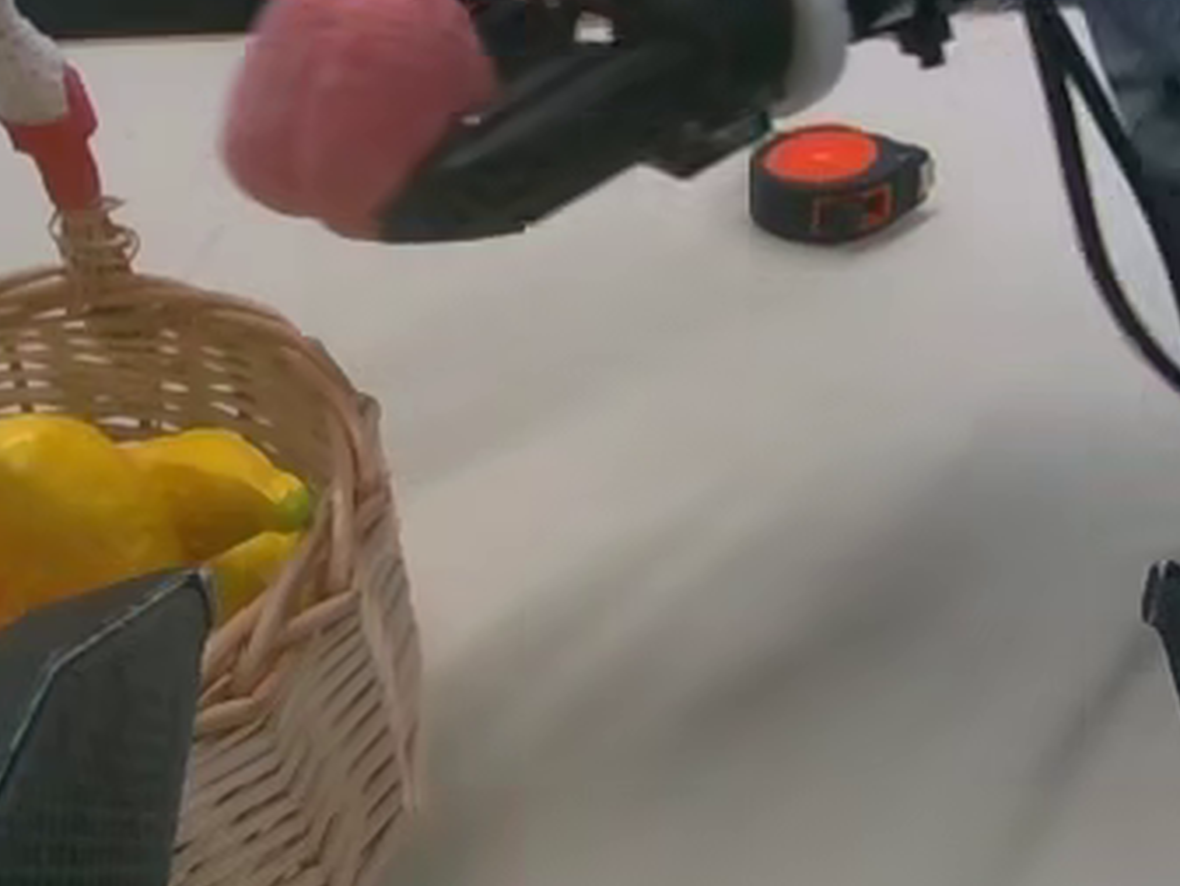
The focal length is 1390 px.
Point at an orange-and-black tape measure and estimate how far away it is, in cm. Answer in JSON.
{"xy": [831, 183], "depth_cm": 53.5}
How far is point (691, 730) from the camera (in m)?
0.35
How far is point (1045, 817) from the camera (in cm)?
32.4
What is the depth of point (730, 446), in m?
0.45
